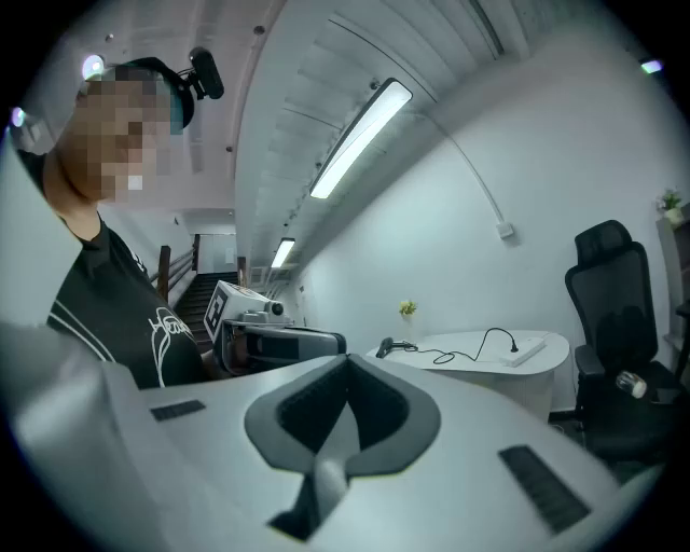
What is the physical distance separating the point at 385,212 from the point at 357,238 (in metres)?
0.54

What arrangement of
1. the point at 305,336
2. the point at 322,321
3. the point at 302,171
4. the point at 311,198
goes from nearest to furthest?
the point at 305,336, the point at 302,171, the point at 311,198, the point at 322,321

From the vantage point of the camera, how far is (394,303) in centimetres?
163.0

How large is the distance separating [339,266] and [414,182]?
5.098 feet

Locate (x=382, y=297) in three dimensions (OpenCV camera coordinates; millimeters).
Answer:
(392, 243, 1764)

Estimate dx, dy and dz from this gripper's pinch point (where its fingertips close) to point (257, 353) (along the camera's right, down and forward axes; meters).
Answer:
(-0.083, 0.025, 0.036)

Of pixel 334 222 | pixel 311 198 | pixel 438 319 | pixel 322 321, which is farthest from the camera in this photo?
pixel 322 321

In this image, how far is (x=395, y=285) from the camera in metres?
1.61

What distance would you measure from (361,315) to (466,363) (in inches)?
60.10

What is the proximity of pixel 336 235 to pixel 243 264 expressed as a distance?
189.6 centimetres

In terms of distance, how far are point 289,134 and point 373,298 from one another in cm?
193.8

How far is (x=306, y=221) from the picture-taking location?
8.661 ft

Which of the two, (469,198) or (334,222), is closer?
(469,198)

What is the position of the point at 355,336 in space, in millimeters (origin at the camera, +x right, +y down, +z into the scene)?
(122, 885, 2238)

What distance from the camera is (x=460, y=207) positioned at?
1.01 metres

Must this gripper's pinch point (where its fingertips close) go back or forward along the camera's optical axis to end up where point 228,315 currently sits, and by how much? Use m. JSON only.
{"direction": "forward", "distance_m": 0.060}

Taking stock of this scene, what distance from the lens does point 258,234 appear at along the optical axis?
2.62m

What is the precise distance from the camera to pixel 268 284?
4.62 m

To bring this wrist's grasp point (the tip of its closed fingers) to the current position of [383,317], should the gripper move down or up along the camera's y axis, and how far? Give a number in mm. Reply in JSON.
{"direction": "down", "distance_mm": 423}

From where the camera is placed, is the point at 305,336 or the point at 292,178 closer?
the point at 305,336

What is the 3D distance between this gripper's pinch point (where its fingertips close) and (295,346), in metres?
0.05

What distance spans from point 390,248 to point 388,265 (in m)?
0.18

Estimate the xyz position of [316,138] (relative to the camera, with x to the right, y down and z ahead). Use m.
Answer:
(-0.301, -1.358, 1.324)

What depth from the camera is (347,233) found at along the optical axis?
222.5cm

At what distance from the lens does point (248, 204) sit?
1.61 metres

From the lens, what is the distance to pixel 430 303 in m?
1.29

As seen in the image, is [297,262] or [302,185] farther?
[297,262]
